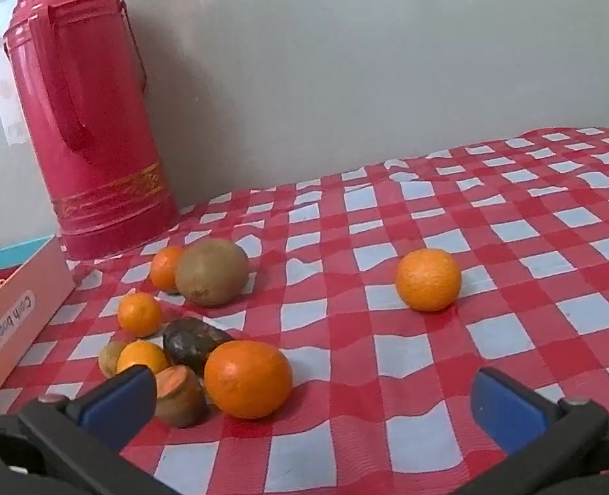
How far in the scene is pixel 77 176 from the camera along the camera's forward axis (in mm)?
473

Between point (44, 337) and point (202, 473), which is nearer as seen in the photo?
point (202, 473)

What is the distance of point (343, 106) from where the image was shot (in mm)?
588

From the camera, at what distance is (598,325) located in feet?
0.705

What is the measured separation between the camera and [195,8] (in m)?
0.547

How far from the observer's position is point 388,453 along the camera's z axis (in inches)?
7.10

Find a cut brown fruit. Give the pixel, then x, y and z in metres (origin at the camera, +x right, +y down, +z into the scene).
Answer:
(180, 396), at (-0.059, 0.070, 0.218)

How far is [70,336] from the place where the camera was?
34.9 cm

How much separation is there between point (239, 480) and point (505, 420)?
12.4 centimetres

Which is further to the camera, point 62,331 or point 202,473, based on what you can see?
point 62,331

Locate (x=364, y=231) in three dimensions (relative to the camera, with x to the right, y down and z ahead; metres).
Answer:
(0.049, -0.013, 0.402)

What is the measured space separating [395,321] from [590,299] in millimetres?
114

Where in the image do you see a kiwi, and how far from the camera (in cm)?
(212, 270), 32.7 cm

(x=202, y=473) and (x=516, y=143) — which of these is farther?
(x=516, y=143)

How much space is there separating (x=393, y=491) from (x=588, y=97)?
2.017 feet

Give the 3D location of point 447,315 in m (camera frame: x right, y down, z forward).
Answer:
(0.080, 0.038, 0.262)

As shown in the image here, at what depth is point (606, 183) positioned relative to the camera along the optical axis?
376 mm

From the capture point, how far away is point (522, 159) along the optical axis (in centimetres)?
49.4

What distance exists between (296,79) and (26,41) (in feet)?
1.067

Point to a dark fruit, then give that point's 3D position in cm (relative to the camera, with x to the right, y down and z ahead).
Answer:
[195,344], at (-5.8, 5.1, 25.0)
